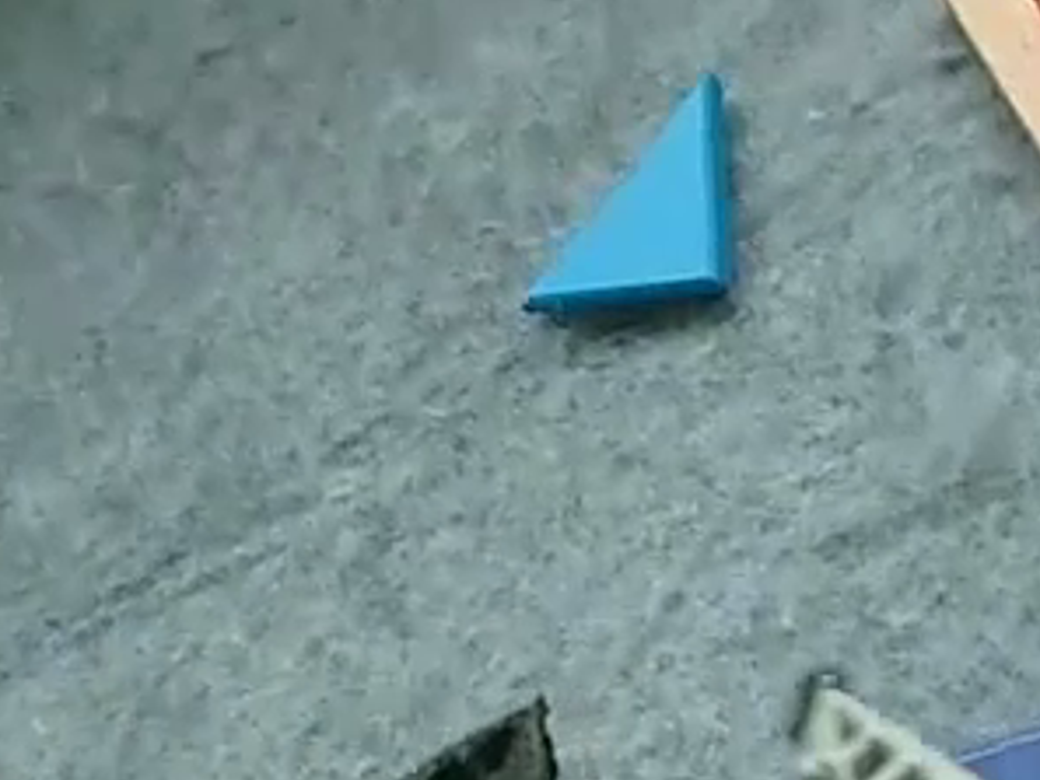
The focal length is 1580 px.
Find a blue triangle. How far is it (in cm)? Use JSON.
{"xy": [660, 239], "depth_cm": 24.5}
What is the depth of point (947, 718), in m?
0.229
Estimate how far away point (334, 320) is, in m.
0.275
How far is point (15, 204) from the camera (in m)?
0.305
